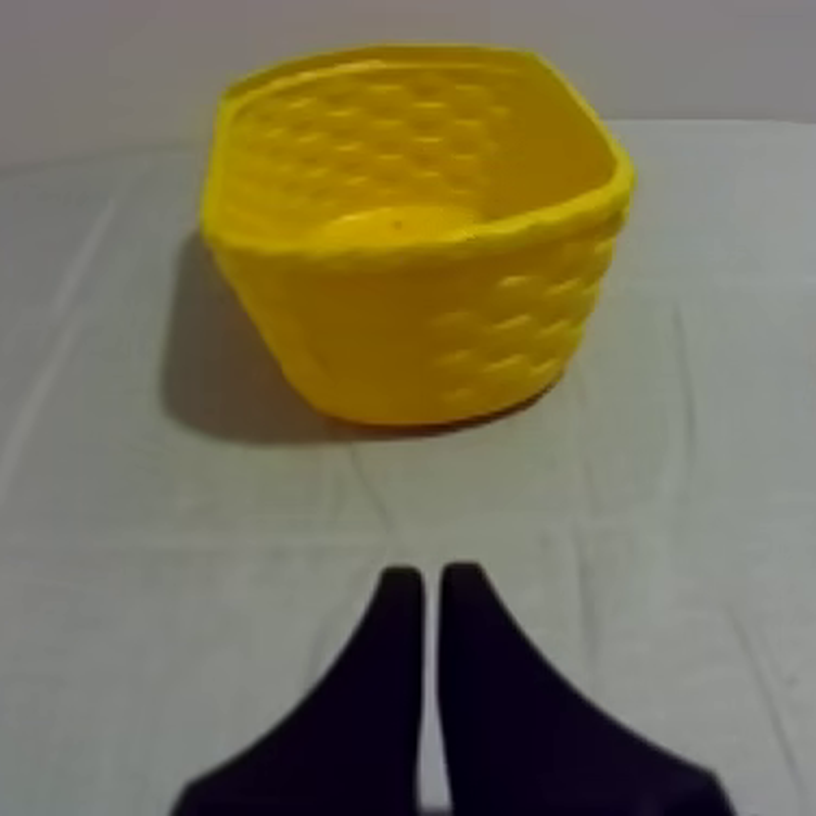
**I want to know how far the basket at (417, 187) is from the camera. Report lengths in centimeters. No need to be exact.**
The depth is 54 cm.

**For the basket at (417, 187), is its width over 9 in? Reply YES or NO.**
NO

